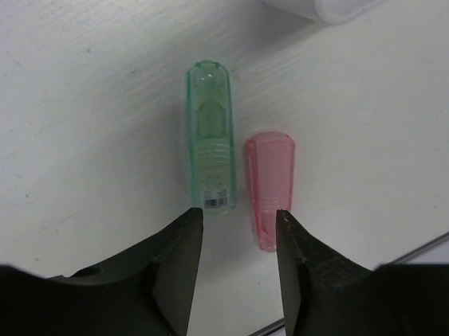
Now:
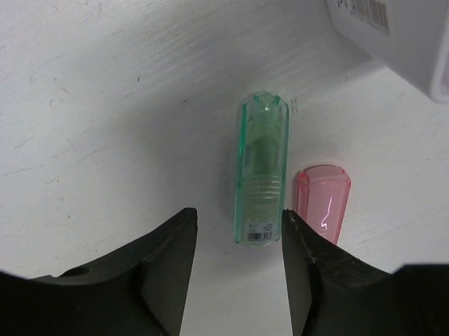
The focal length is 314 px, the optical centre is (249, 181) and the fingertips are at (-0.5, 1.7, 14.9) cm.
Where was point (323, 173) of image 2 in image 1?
[269, 139]
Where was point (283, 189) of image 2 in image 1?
[233, 155]
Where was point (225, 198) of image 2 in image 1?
[179, 167]
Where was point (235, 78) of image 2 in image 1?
[178, 48]
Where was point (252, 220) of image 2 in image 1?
[206, 186]
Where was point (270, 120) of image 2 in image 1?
[213, 86]
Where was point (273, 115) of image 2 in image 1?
[216, 80]
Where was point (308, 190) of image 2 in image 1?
[256, 156]
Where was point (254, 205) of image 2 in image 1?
[206, 170]
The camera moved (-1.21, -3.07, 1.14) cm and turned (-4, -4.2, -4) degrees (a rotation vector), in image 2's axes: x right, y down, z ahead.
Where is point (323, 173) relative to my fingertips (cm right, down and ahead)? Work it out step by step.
Match in image 1: (269, 139)
Lens distortion: small
With the camera's turn undone = (269, 139) rotated by (4, 4.2, 4) degrees = (296, 118)
Disparity in y = 118 - 173 = -55 px
Pixels from centre = 118 - 181 = -63 px
Depth = (focal length × move down - pixels from centre × move ahead) / disparity = (314 × (-3.07) - (-63) × 1.14) / (-55) = (-963.98 - (-71.82)) / (-55) = -892.16 / (-55) = 16.2 cm
Right of the camera = (x - centre x) × depth / focal length = (323 - 249) × 16.2 / 314 = 3.8 cm
Down from the camera = (y - centre y) × depth / focal length = (173 - 181) × 16.2 / 314 = -0.4 cm
From the fingertips = (right, down, depth) - fingertips = (3.8, -0.4, 16.2) - (-0.5, 1.7, 14.9) = (4.3, -2.1, 1.3) cm
Is that point where the fingertips would close? no
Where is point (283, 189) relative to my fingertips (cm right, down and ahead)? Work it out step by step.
Match in image 1: (233, 155)
Lens distortion: small
With the camera's turn undone = (233, 155) rotated by (4, 4.2, 4) degrees = (259, 133)
Disparity in y = 133 - 189 = -56 px
Pixels from centre = 133 - 181 = -48 px
Depth = (focal length × move down - pixels from centre × move ahead) / disparity = (314 × (-3.07) - (-48) × 1.14) / (-56) = (-963.98 - (-54.72)) / (-56) = -909.26 / (-56) = 16.2 cm
Right of the camera = (x - centre x) × depth / focal length = (283 - 249) × 16.2 / 314 = 1.8 cm
Down from the camera = (y - centre y) × depth / focal length = (189 - 181) × 16.2 / 314 = 0.4 cm
From the fingertips = (right, down, depth) - fingertips = (1.8, 0.4, 16.2) - (-0.5, 1.7, 14.9) = (2.3, -1.3, 1.3) cm
Is that point where the fingertips would close? no
